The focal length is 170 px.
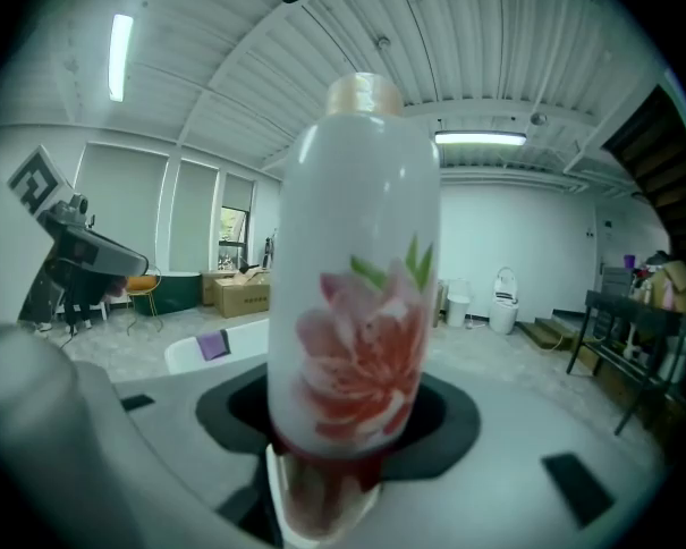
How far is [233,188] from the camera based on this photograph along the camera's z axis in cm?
276.5

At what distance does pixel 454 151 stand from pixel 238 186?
389.2 cm

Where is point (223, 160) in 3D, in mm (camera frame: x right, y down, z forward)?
(-2204, -2110, 2444)

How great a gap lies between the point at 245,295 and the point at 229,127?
2.527 m

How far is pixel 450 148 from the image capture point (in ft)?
6.708

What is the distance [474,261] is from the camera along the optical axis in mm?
2394

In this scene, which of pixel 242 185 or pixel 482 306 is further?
pixel 242 185

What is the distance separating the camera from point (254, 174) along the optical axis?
296.8 cm

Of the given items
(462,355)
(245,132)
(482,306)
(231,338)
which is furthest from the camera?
(482,306)

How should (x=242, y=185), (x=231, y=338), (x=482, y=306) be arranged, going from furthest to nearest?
(x=242, y=185) → (x=482, y=306) → (x=231, y=338)

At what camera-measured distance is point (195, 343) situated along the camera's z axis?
1.628ft

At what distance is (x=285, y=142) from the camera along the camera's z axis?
2.333m

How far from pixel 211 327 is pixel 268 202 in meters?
2.721

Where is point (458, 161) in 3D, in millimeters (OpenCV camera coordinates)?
(1994, -1938, 2309)

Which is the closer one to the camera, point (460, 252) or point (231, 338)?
point (231, 338)

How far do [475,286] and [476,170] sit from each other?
6.028 feet

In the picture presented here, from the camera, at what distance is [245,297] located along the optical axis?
2.086 m

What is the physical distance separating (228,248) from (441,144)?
412.2 cm

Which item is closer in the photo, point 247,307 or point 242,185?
point 247,307

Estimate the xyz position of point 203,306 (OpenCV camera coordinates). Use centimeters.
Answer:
(-209.0, 49.0, 214.0)

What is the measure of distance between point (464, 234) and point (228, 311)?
3.675 m

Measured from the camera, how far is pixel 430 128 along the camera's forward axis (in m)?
1.750

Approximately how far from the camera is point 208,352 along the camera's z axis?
52.5cm
